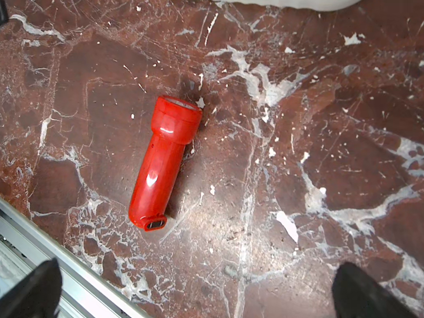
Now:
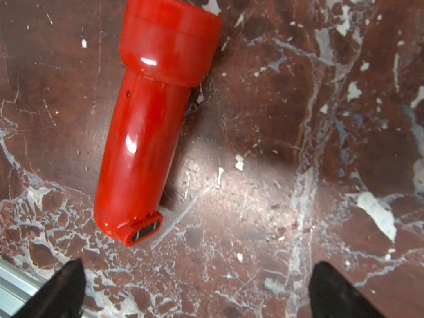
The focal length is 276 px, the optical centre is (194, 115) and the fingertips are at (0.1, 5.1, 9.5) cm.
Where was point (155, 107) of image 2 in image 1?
[166, 154]
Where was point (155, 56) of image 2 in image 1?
[167, 129]
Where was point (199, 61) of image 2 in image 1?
[190, 133]
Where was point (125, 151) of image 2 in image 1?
[148, 177]
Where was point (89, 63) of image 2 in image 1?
[134, 127]
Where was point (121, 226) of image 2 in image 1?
[142, 218]
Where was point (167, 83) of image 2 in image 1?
[173, 142]
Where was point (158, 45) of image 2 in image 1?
[168, 124]
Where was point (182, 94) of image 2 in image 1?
[181, 148]
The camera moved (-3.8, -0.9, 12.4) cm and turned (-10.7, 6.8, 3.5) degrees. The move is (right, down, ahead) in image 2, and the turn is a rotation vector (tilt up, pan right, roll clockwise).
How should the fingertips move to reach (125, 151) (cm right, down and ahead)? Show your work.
Same point in image 1: (148, 177)
Lens distortion: small, but non-square pixels can throw off triangulation
Estimated depth ≈ 13.6 cm
Right of the camera = (x − centre x) × depth ÷ focal length = (125 − 194) × 13.6 ÷ 276 = -3.4 cm
Down from the camera = (y − centre y) × depth ÷ focal length = (151 − 115) × 13.6 ÷ 276 = 1.8 cm
From the fingertips = (right, down, depth) − fingertips = (-3.4, 1.8, 13.6) − (0.1, 5.1, 9.5) = (-3.5, -3.3, 4.1) cm
Between the fingers? no
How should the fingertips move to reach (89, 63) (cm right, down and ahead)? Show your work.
Same point in image 1: (134, 127)
Lens distortion: small, but non-square pixels can throw off triangulation
Estimated depth ≈ 17.5 cm
Right of the camera ≈ -6.6 cm
Down from the camera ≈ -3.1 cm
From the fingertips = (right, down, depth) − fingertips = (-6.6, -3.1, 17.5) − (0.1, 5.1, 9.5) = (-6.7, -8.2, 8.0) cm
Between the fingers? no
